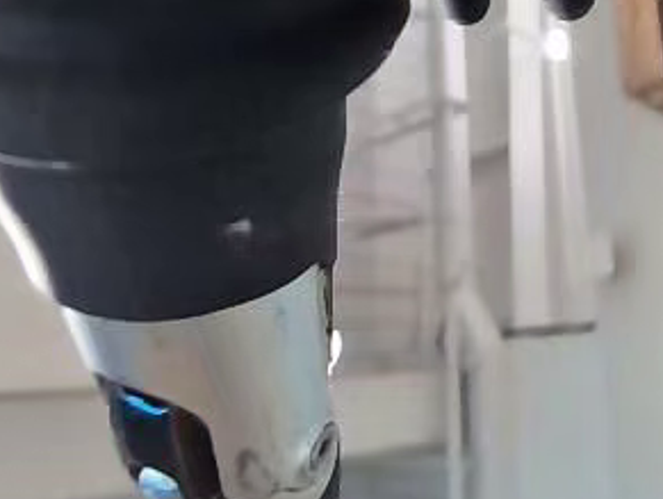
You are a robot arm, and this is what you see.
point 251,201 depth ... 0.086 m
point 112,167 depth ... 0.072 m
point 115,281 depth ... 0.089 m
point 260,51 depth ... 0.067 m
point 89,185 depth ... 0.073 m
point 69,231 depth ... 0.077 m
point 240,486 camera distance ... 0.154 m
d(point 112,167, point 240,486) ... 0.100 m
